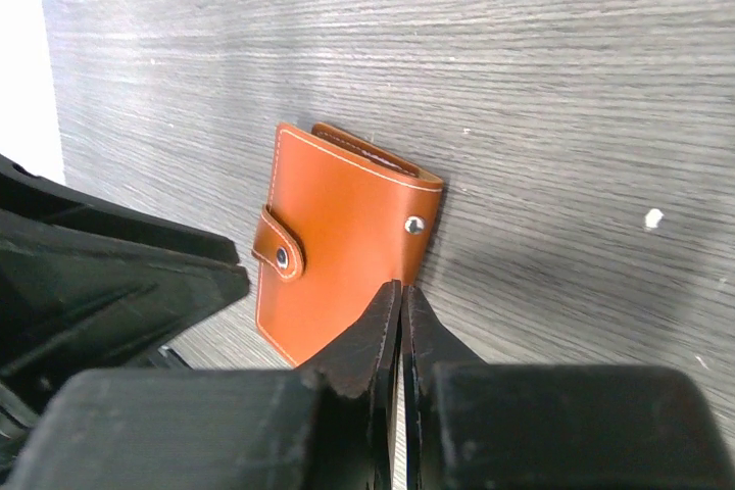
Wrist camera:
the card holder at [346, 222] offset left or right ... 2.0 cm to the left
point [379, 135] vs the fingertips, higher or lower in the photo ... higher
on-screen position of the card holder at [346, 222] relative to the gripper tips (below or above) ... above
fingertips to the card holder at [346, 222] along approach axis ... 2.9 cm
